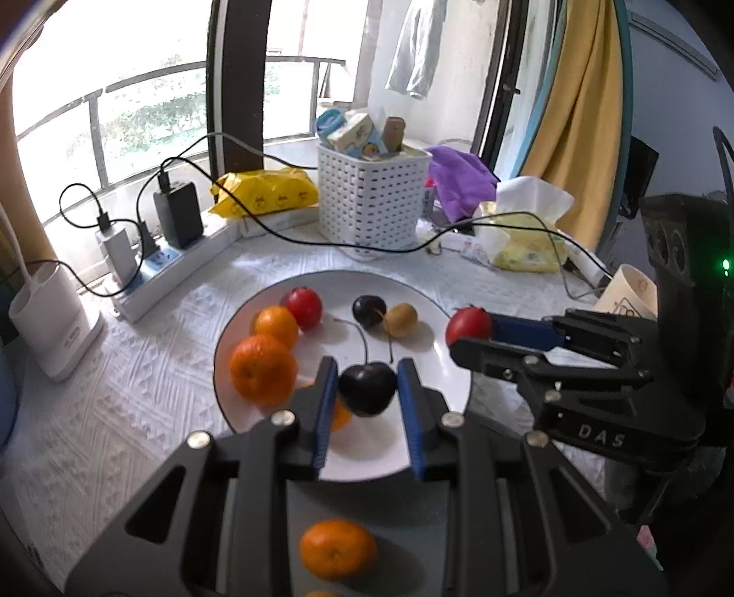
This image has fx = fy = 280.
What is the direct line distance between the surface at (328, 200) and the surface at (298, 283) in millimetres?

118

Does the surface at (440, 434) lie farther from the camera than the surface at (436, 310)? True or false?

False

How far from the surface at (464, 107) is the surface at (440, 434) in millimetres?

2009

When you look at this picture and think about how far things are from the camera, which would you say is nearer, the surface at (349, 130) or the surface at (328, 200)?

surface at (349, 130)

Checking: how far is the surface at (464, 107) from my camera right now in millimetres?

1471

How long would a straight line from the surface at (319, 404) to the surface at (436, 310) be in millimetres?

158

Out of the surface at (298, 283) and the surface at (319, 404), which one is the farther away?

surface at (298, 283)

